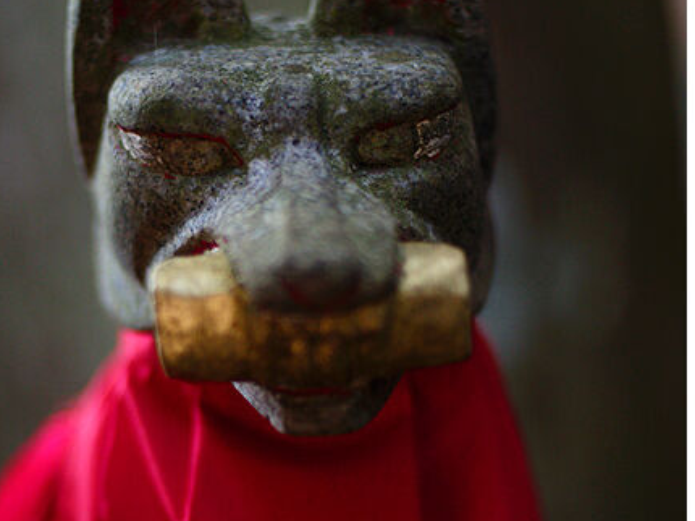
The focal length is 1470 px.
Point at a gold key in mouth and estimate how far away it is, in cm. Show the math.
Location: (309, 342)
Endpoints: (157, 332), (467, 319)
Span in the image = √((467 − 157)² + (332 − 319)²) = 310 px
Real span ≈ 11.4 cm
Depth = focal length × real span ÷ span in the image = 1470 × 11.4 ÷ 310 = 54.1 cm
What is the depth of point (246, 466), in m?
0.626
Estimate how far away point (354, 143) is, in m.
0.584
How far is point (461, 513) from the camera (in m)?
0.668
